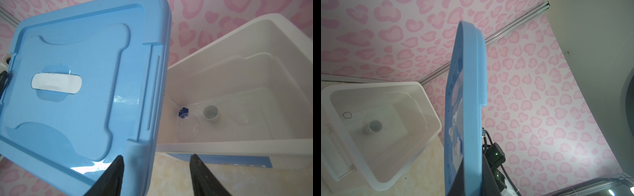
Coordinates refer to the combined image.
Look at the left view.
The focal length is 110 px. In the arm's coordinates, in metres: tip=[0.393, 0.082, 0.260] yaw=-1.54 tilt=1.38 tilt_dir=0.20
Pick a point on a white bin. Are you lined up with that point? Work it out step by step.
White bin: at (237, 146)
Going straight down, the gripper lands at: (154, 161)
Gap right in the picture ≈ 0.059 m
Gap up in the picture ≈ 0.021 m
Picture right, in the arm's axes = (cos(yaw), sin(yaw)) = (cos(-1.54), sin(-1.54)) = (0.031, -1.000)
Picture up, in the arm's axes = (-sin(yaw), cos(yaw)) = (1.000, 0.031)
Move = gap right * picture right + gap up * picture up = 0.059 * (0.031, -1.000) + 0.021 * (1.000, 0.031) = (0.023, -0.058) m
Goal = tip + move = (0.393, 0.082) + (0.023, -0.058) = (0.416, 0.024) m
Distance to move = sqrt(0.023^2 + (-0.058)^2) = 0.062 m
Lined up (within 0.02 m)? 0.062 >= 0.02, so no
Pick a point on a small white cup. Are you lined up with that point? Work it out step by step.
Small white cup: at (211, 114)
Going straight down, the gripper lands at: (154, 161)
Gap right in the picture ≈ 0.033 m
Gap up in the picture ≈ 0.174 m
Picture right, in the arm's axes = (cos(yaw), sin(yaw)) = (cos(-1.54), sin(-1.54)) = (0.031, -1.000)
Picture up, in the arm's axes = (-sin(yaw), cos(yaw)) = (1.000, 0.031)
Move = gap right * picture right + gap up * picture up = 0.033 * (0.031, -1.000) + 0.174 * (1.000, 0.031) = (0.175, -0.028) m
Goal = tip + move = (0.393, 0.082) + (0.175, -0.028) = (0.568, 0.054) m
Distance to move = sqrt(0.175^2 + (-0.028)^2) = 0.177 m
Lined up (within 0.02 m)? 0.177 >= 0.02, so no
